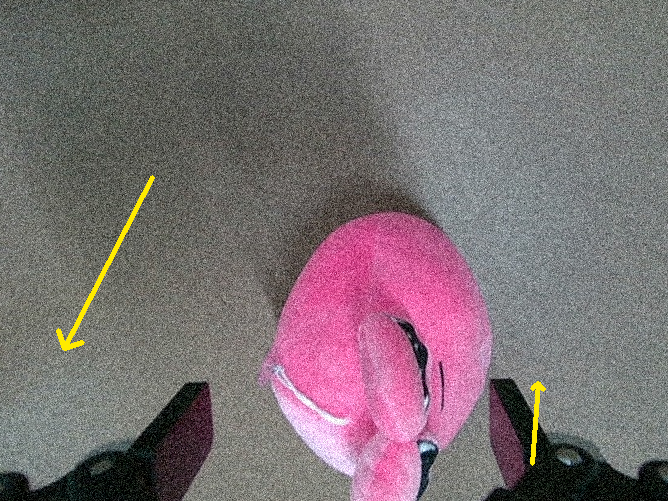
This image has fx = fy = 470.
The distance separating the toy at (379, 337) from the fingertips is 6.8 cm.
